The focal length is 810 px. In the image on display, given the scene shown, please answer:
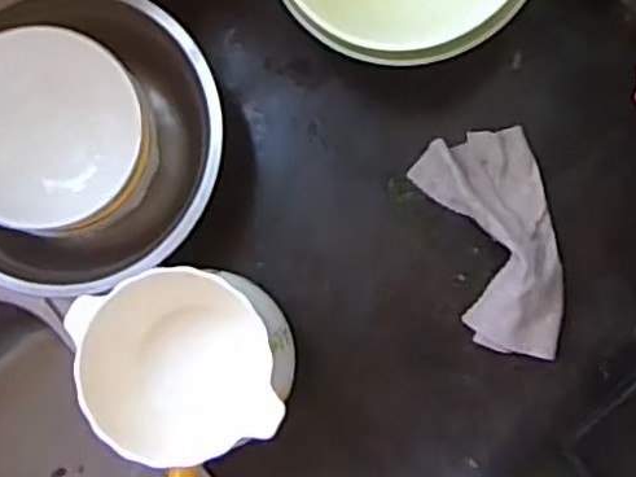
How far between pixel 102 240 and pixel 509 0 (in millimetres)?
358

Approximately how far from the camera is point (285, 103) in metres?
0.668

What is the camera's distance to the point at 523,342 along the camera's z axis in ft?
2.032

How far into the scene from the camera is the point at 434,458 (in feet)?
2.063

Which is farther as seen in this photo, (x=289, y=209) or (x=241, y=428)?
(x=289, y=209)

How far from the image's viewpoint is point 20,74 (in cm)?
59.8

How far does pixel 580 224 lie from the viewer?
0.639 metres

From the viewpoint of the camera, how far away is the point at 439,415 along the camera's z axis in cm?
63.2

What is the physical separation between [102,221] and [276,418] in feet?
0.669

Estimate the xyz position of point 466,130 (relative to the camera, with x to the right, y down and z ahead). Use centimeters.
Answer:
(12.1, -8.8, 65.2)

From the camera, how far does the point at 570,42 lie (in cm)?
65.5

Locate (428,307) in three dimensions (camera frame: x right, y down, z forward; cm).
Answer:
(8.8, 5.5, 64.1)

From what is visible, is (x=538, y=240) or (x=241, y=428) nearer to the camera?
(x=241, y=428)

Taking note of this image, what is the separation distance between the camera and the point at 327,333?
2.139 feet

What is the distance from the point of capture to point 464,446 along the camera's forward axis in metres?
0.625

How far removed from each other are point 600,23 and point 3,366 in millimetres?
679

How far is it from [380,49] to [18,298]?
361mm

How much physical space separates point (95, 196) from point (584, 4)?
41.6cm

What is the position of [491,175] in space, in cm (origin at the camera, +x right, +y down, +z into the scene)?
(13.9, -5.0, 64.5)

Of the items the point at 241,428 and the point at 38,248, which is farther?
the point at 38,248

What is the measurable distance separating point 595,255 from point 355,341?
20.2cm
